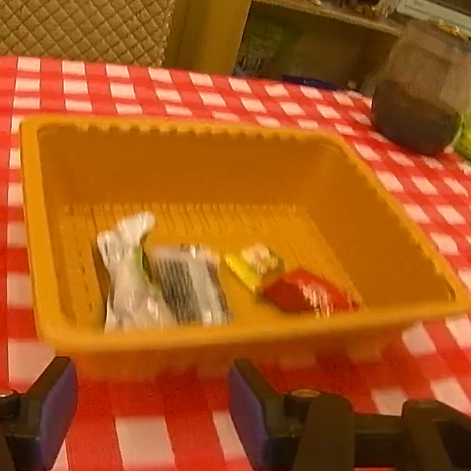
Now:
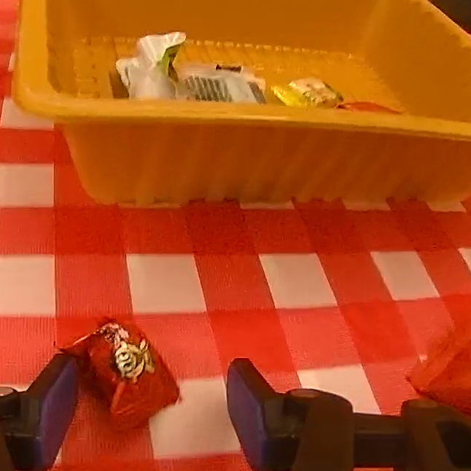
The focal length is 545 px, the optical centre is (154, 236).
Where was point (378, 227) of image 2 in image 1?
[305, 383]
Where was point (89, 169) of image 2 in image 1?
[86, 360]
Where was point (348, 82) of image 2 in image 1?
[290, 243]
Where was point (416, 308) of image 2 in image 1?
hidden
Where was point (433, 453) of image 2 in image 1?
on the gripper
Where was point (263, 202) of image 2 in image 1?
[215, 370]
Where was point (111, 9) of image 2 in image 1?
[91, 182]
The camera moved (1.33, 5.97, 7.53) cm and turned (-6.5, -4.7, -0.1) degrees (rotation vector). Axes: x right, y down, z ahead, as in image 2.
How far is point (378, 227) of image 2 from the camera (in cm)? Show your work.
Same point in image 1: (305, 383)
Lens distortion: too large to triangulate
Depth: about 24.6 cm
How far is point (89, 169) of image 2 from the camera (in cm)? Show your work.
Same point in image 1: (86, 360)
Lens distortion: small
Corrected for the turn = (86, 360) rotated by (6.5, 4.7, 0.1) degrees = (132, 296)
Shift in y = 296 - 169 = 127 px
Pixels from centre = 296 - 236 = 60 px
Depth = (focal length * move down - pixels from centre * move ahead) / shift = (545 * 5.97 - 60 * 7.53) / 127 = (3253.65 - 451.8) / 127 = 2801.85 / 127 = 22.1 cm
